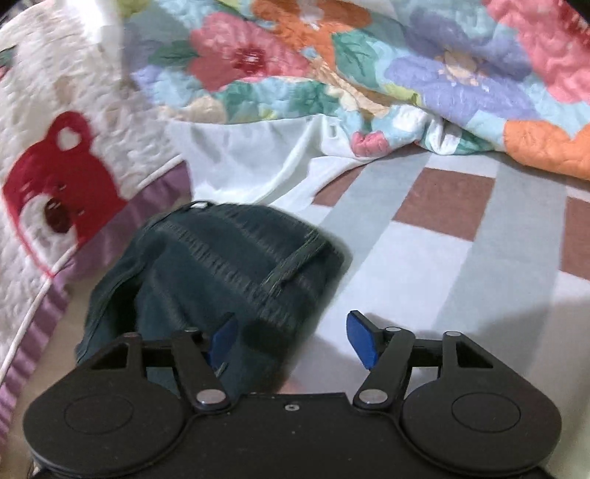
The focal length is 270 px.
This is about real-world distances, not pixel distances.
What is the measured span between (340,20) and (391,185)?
0.643 feet

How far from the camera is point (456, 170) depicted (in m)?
0.184

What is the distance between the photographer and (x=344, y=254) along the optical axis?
19.6cm

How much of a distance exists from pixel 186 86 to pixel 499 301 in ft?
1.143

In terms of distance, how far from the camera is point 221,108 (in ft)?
0.893

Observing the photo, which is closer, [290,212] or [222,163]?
[290,212]

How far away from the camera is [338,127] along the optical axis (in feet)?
0.845

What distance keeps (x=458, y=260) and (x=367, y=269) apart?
6.1 centimetres

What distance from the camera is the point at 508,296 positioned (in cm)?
11.3

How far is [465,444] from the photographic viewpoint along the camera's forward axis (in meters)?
0.036

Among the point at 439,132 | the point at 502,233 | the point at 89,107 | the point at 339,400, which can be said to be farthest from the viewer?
the point at 89,107

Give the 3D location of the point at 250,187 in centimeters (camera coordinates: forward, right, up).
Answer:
(32.8, -4.9, 8.1)

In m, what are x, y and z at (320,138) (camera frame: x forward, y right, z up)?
(0.273, 0.032, 0.122)

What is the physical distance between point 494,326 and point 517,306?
0.018 meters

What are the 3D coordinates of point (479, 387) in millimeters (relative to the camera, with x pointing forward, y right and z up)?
(51, 48, -34)

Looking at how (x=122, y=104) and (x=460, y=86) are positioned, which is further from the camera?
(x=122, y=104)

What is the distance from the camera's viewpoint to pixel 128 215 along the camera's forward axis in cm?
33.2

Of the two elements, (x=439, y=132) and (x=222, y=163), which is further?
(x=222, y=163)

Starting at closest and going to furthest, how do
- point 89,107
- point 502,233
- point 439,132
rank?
point 502,233, point 439,132, point 89,107

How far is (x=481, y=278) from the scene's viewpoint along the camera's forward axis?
129mm

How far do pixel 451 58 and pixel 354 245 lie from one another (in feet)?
0.594

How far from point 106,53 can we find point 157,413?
0.409m

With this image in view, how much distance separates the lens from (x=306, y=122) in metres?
0.286
